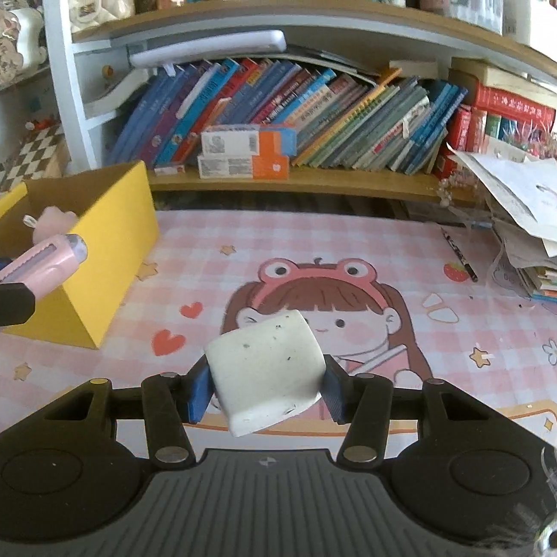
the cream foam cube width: 4.6 cm
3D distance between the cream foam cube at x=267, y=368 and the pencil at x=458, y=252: 38.5 cm
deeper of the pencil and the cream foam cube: the pencil
